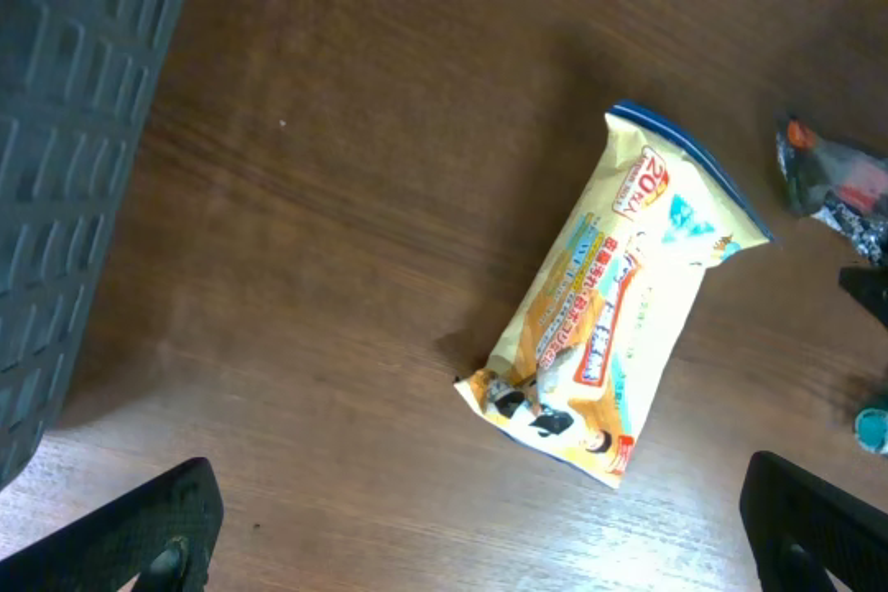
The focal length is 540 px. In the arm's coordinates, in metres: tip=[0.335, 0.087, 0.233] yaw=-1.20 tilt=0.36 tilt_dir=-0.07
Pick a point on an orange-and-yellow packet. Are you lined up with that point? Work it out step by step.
Orange-and-yellow packet: pixel (660, 221)
Where the gripper would land: (423, 298)
Error right in the image ≈ 0.134 m
Error up in the image ≈ 0.049 m
Image right, in the arm's axes = (cos(yaw), sin(yaw)) = (cos(-1.20), sin(-1.20)) = (0.362, -0.932)
Image up, in the arm's axes = (-sin(yaw), cos(yaw)) = (0.932, 0.362)
Move = error right × image right + error up × image up = 0.134 × (0.362, -0.932) + 0.049 × (0.932, 0.362) = (0.094, -0.107) m
Target = tip + move = (0.335, 0.087) + (0.094, -0.107) = (0.429, -0.020) m
Length of the move = √(0.094² + (-0.107)²) = 0.142 m
Lined up (within 0.02 m)? 0.142 ≥ 0.02, so no
